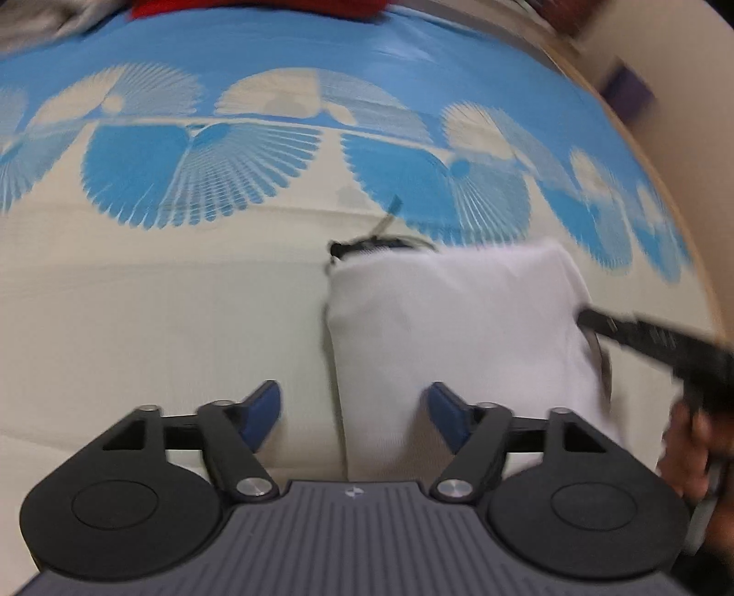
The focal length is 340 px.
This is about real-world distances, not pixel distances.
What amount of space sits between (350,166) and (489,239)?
172 mm

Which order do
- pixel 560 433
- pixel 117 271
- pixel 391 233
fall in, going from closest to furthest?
pixel 560 433
pixel 117 271
pixel 391 233

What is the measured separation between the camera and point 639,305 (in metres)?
0.413

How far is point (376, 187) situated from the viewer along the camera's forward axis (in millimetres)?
341

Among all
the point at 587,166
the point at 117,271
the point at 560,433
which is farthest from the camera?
the point at 587,166

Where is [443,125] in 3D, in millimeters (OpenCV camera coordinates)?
(122, -259, 431)

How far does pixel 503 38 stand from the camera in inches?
31.95

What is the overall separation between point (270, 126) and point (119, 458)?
370 mm

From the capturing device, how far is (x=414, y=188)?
0.357m

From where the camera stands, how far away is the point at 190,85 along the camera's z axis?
337 millimetres

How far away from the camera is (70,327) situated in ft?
0.645

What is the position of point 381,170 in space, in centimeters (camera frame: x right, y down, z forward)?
(2.5, -14.8, 35.4)

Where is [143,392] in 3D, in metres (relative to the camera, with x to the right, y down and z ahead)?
(-0.150, 0.061, 0.199)

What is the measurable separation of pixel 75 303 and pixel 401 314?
25.0 centimetres

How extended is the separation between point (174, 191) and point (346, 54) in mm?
396

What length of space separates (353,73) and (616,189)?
1.950 feet

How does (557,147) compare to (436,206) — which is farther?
(557,147)

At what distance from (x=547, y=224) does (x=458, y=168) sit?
14.4 cm

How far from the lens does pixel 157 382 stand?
0.205 m

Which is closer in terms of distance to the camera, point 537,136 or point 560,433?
point 560,433

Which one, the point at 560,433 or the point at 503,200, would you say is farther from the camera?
the point at 503,200

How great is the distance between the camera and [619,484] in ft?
0.162

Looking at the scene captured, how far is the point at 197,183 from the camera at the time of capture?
28.3 cm
